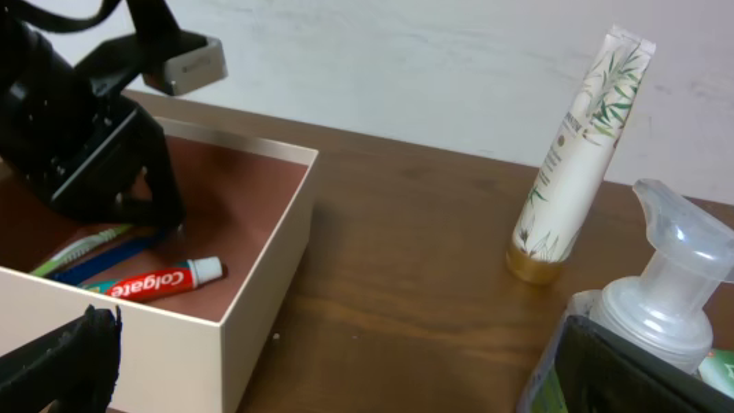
1. After going 10 cm forward, am I still short of the toothbrush at (83, 247)? Answer yes or no.
Yes
2. How far apart sideways are the gripper tips and the toothbrush at (83, 247), and in what direction, in centimeters? Use a full sentence.
For the fingers to line up with the toothbrush at (83, 247), the hand should shift 19.6 cm left.
